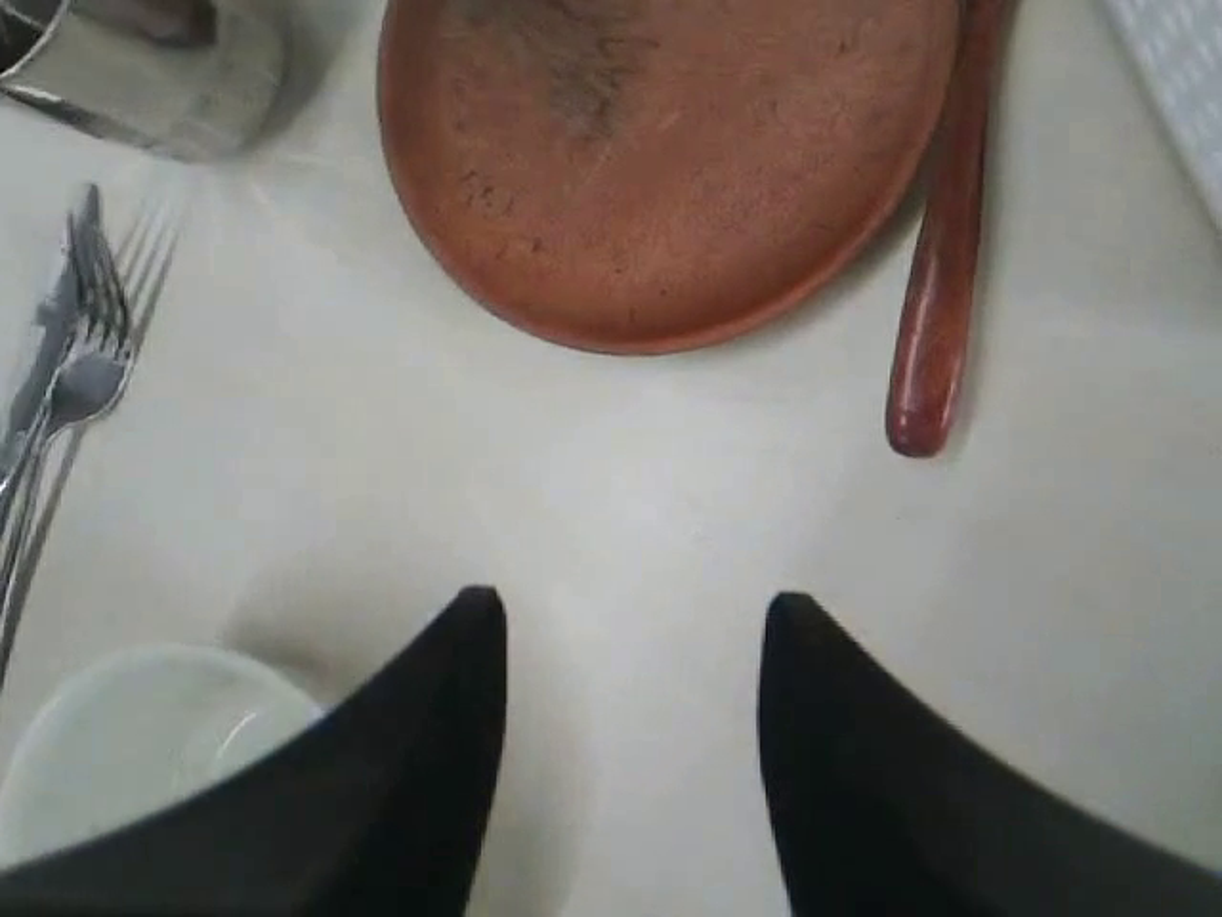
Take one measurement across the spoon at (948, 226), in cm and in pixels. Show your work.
Physical span ≈ 1.4 cm
Endpoints: (922, 222), (982, 232)
Apparent span = √((982 - 922)² + (232 - 222)²) = 61 px
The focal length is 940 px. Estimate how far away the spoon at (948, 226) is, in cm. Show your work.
Distance from the camera = focal length · physical span / apparent span = 940 · 1.4 / 61 = 21.6 cm
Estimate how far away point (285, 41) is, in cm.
27.7
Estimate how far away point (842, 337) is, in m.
0.240
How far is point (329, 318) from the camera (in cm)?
28.0
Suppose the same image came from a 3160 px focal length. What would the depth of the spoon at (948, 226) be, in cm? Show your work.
Distance from the camera = focal length · physical span / apparent span = 3160 · 1.4 / 61 = 72.5 cm
